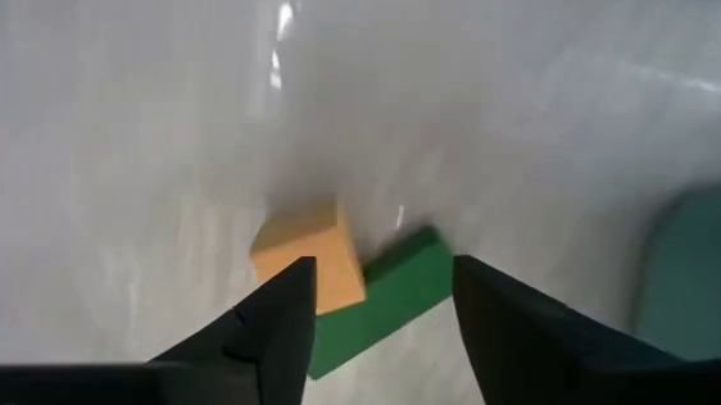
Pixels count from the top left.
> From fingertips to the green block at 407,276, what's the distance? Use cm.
About 5 centimetres straight-line.
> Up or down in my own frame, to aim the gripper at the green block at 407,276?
Move down.
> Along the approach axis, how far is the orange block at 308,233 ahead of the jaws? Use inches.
That'd be 1 inch.
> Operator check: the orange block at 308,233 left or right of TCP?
Left, as far as I can tell.
